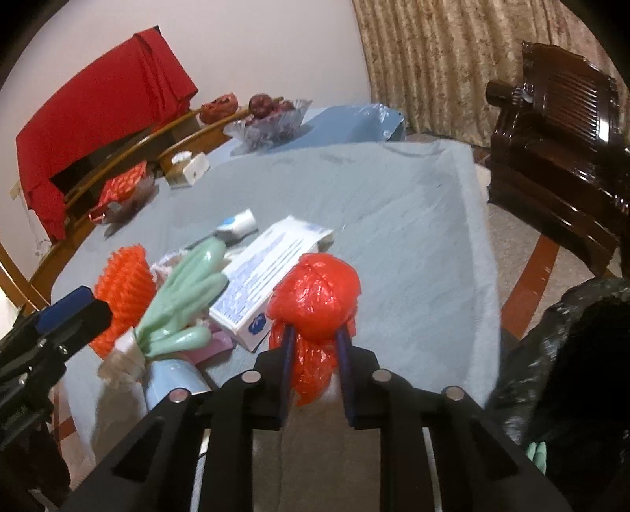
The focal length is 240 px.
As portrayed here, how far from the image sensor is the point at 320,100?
1.733 meters

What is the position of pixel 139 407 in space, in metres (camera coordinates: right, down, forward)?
(-0.120, 0.095, 0.112)

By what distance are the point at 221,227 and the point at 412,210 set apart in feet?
0.728

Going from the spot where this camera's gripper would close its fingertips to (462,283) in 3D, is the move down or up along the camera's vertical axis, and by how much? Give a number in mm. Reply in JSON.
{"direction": "up", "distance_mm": 25}

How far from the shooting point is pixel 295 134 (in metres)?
0.597

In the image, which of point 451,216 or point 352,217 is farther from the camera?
point 352,217

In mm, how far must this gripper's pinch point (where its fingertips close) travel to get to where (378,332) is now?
60

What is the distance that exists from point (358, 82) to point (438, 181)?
7.568 ft

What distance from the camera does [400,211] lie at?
0.834ft

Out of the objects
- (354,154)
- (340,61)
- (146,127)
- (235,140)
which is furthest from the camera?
(340,61)

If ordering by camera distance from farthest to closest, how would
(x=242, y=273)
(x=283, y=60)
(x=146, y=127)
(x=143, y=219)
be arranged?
(x=283, y=60), (x=146, y=127), (x=143, y=219), (x=242, y=273)

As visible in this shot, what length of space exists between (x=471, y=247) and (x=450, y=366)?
9.7 centimetres

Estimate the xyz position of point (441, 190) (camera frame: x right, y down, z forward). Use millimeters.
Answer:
(146, -89, 242)

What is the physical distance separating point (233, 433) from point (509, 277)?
38.12 inches

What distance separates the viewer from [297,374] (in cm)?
11.6

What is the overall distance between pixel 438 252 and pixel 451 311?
6.4 cm

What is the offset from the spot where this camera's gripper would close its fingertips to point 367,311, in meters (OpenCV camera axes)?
(0.040, -0.003, 0.054)

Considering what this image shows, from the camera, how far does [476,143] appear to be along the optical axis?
1449 millimetres

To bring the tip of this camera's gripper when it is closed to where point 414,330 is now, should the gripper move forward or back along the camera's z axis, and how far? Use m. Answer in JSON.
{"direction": "forward", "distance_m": 0.031}

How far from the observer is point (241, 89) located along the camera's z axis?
1336 millimetres

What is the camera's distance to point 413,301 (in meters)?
0.177

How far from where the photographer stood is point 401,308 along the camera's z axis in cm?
17.6

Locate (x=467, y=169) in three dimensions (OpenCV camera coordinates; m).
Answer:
(0.190, -0.124, 0.241)

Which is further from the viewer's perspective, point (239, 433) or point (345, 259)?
point (345, 259)

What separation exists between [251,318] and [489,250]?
19.8cm

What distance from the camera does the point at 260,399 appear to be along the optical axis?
0.071 meters

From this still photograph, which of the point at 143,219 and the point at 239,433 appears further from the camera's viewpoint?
the point at 143,219
